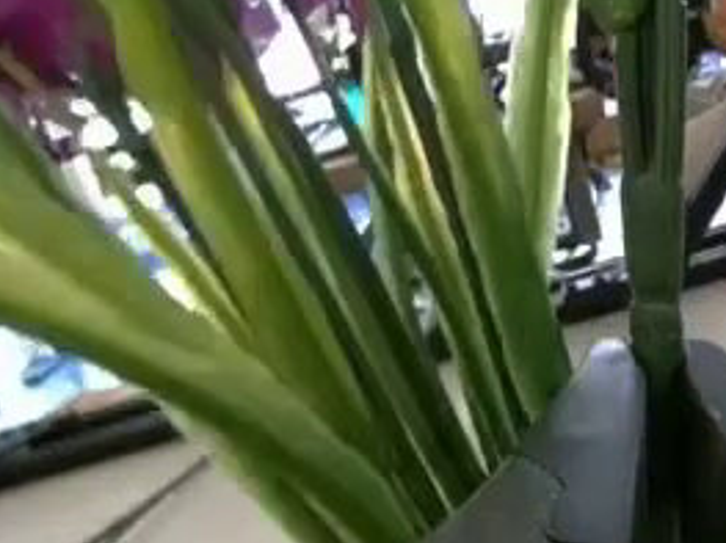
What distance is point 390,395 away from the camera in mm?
129

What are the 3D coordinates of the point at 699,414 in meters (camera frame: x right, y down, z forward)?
(0.032, 0.014, 0.081)

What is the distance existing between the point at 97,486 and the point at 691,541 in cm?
60.3

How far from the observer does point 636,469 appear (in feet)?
0.231

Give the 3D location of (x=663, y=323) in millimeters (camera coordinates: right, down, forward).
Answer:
(34, 6, 97)

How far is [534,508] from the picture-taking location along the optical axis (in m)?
0.066

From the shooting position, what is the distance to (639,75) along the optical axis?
99 millimetres

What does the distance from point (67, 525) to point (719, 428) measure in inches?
22.88

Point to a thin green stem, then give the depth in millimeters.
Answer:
(650,323), 97 millimeters

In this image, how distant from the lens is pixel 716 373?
0.089 meters

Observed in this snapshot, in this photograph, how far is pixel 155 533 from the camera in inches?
21.51

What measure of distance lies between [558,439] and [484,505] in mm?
13

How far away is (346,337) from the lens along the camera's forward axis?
0.129 m

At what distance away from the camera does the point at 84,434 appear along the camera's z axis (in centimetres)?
71.7
